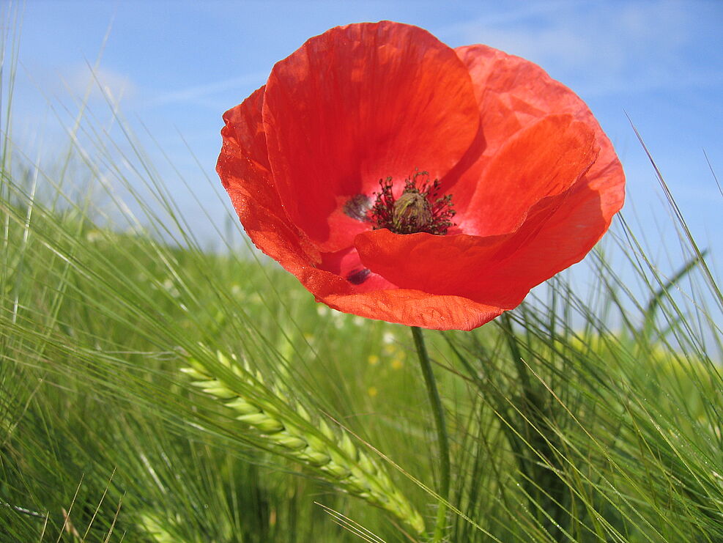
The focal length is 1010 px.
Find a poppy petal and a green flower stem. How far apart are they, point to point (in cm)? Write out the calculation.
Poppy petal: pixel (362, 120), depth ~ 20.0 cm
Green flower stem: pixel (439, 431), depth ~ 17.6 cm
Offset in the image plane ~ 6.0 cm
Depth offset = 20.0 - 17.6 = 2.4 cm
Distance = sqrt(offset in the image plane**2 + depth offset**2) = sqrt(6.0**2 + 2.4**2) = 6.5 cm
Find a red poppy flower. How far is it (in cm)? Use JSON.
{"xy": [419, 174], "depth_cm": 20.2}
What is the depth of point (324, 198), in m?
0.202
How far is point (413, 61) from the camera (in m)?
0.197
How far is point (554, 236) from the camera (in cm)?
17.5
